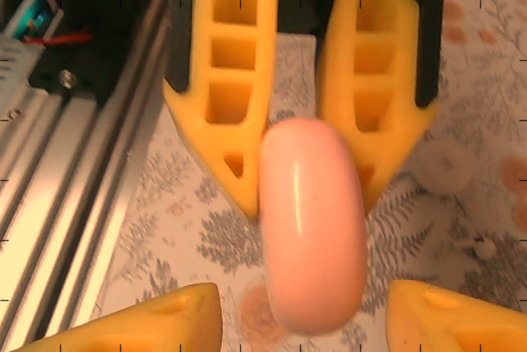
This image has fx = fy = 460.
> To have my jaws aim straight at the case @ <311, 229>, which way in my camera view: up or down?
Go up.
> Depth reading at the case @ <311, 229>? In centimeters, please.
Approximately 8.6 cm.
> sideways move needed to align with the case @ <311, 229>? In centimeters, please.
Looks like 0.1 cm to the right.
